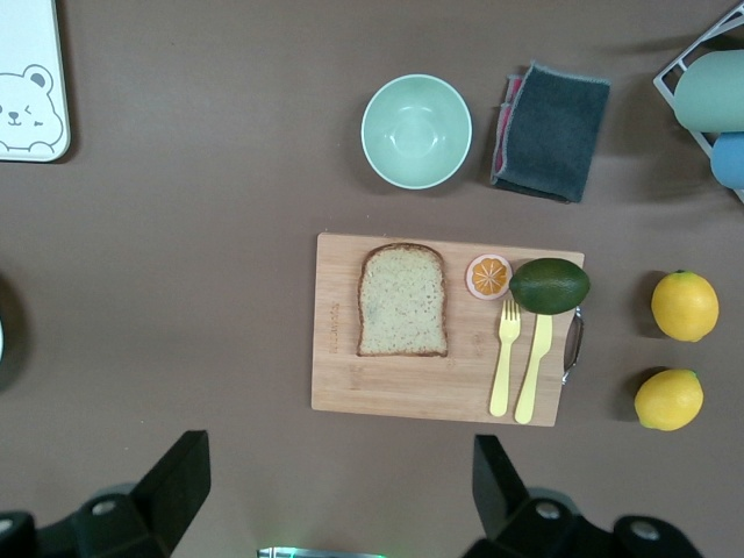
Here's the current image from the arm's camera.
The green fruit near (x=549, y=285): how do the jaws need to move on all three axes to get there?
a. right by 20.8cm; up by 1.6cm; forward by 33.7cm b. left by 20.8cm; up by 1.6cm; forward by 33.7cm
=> a.
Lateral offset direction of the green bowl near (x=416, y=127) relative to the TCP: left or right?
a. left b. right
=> b.
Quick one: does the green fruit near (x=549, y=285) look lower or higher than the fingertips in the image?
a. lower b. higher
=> b.
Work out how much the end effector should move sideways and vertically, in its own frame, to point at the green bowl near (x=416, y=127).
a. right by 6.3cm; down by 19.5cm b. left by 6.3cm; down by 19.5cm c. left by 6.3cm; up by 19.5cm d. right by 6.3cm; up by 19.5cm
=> d.
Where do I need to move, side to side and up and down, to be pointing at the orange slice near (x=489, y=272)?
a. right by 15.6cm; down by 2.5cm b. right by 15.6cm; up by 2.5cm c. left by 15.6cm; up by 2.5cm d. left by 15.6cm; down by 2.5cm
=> b.
